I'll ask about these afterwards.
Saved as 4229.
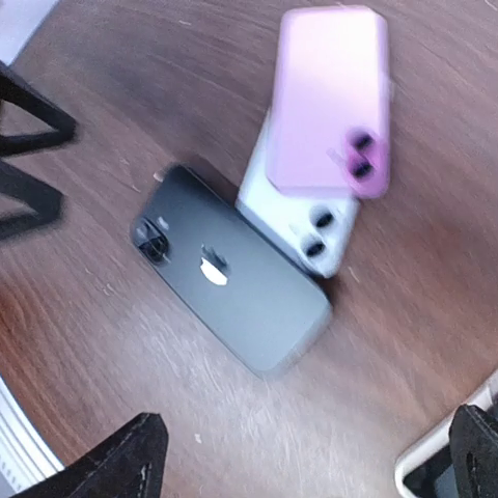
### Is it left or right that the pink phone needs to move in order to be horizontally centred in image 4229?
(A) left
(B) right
A

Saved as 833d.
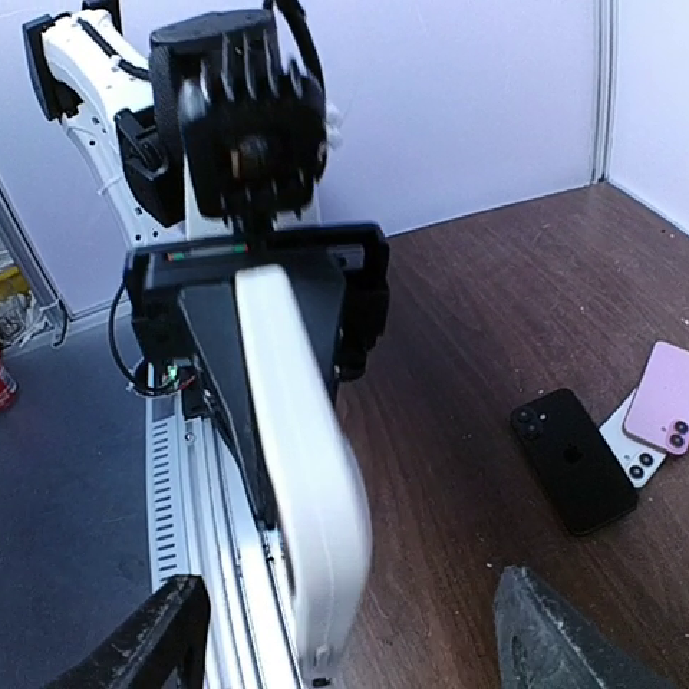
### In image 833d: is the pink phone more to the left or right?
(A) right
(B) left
A

